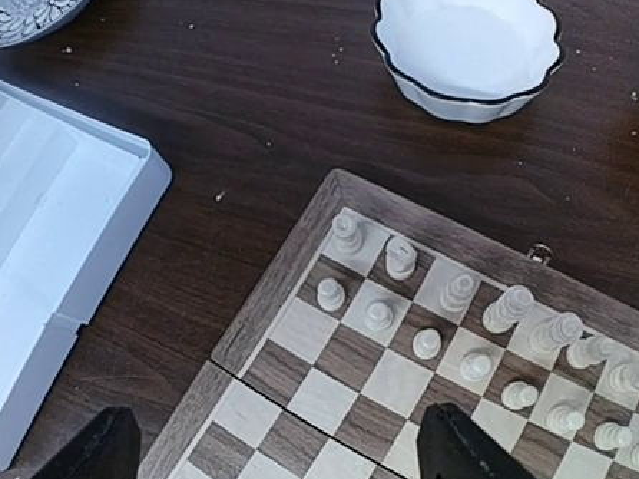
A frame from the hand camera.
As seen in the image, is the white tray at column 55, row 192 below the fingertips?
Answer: no
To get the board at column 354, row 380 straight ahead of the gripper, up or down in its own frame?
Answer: down
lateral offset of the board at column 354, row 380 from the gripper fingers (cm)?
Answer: 4.4 cm to the right
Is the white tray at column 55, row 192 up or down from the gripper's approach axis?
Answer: down
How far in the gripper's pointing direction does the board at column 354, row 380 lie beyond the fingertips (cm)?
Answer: 12.0 cm
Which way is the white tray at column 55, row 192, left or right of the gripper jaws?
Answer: left
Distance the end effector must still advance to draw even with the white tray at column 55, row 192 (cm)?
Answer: 27.7 cm
